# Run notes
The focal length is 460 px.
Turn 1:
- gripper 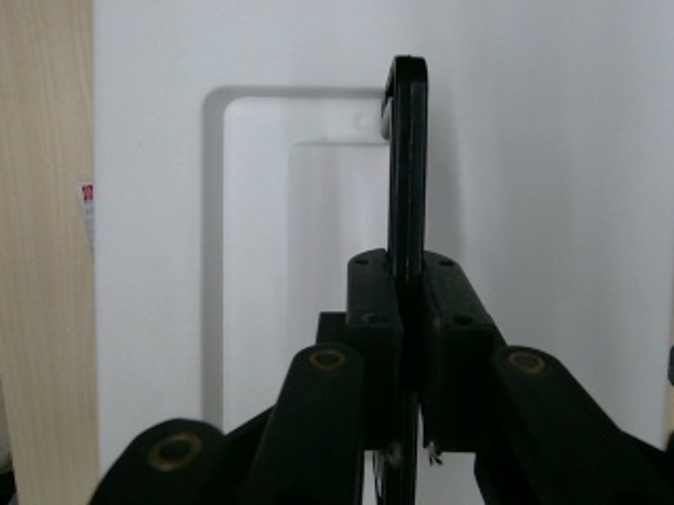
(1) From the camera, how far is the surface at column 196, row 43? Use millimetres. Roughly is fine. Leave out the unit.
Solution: 173
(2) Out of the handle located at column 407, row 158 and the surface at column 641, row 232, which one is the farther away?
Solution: surface at column 641, row 232
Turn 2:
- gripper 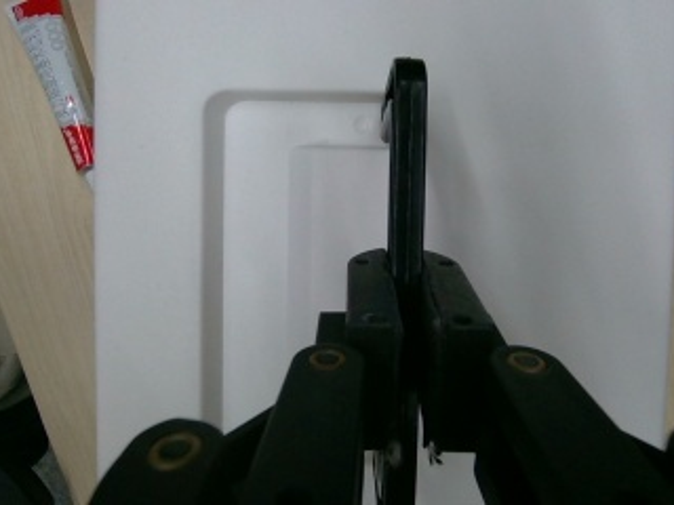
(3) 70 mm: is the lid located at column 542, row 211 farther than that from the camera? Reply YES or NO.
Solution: YES
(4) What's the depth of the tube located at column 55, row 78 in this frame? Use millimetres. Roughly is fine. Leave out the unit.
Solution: 284
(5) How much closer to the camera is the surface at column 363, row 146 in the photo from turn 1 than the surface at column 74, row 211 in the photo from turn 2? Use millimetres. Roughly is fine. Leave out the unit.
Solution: 128
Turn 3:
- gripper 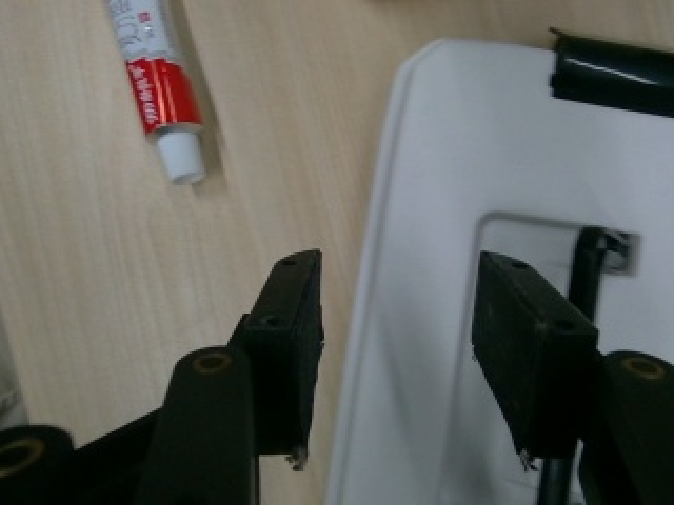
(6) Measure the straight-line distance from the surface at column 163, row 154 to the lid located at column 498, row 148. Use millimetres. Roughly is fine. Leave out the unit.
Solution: 123
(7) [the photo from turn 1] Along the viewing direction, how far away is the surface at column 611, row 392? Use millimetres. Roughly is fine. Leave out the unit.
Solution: 171
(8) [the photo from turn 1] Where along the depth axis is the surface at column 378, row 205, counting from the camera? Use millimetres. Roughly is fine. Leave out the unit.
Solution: 172
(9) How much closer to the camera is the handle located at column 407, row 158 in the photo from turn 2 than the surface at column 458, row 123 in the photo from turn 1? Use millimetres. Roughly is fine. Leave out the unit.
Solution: 76
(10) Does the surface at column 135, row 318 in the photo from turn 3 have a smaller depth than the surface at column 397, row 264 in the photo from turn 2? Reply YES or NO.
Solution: NO
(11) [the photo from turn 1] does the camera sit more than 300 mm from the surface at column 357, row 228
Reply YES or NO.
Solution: NO
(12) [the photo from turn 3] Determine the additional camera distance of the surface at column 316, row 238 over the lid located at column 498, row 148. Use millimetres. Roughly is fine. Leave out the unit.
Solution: 29
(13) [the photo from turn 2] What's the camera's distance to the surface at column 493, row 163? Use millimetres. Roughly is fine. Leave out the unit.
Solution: 159
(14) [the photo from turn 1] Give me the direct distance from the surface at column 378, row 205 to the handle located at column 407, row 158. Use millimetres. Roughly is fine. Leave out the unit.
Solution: 72
